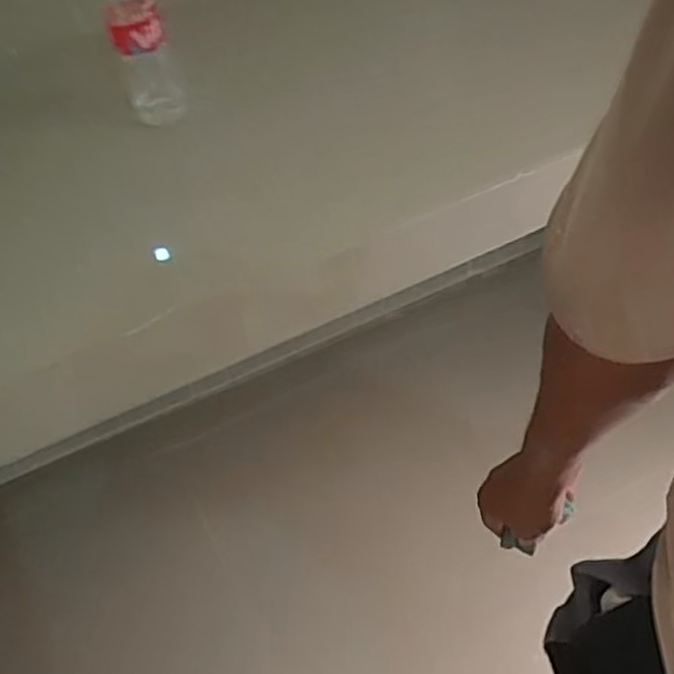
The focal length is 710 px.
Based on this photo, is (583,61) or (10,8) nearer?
(583,61)

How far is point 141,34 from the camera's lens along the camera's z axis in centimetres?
80.7

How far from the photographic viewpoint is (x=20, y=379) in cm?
97.8

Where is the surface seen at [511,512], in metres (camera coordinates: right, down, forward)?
(0.150, 0.152, 0.594)

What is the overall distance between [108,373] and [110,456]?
215mm

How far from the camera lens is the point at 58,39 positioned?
3.549ft

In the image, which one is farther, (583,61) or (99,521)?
(99,521)

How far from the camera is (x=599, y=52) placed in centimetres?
64.4

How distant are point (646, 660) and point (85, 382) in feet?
2.626

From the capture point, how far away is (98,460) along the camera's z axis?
3.783ft

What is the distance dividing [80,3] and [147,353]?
0.481 metres

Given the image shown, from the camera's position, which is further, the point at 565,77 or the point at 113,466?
the point at 113,466

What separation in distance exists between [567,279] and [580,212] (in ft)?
0.102

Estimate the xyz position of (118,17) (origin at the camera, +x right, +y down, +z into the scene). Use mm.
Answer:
(-230, -338, 808)

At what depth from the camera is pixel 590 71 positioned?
668mm

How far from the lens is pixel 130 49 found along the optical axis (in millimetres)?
813

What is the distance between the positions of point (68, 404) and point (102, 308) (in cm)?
14.9

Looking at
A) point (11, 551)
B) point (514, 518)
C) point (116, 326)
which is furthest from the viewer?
point (11, 551)

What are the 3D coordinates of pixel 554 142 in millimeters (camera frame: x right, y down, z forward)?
(233, -207, 757)

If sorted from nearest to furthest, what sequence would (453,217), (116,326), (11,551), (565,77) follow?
(565,77), (453,217), (116,326), (11,551)

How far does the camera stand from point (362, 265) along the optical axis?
847mm

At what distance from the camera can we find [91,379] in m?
1.005

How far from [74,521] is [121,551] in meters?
0.086
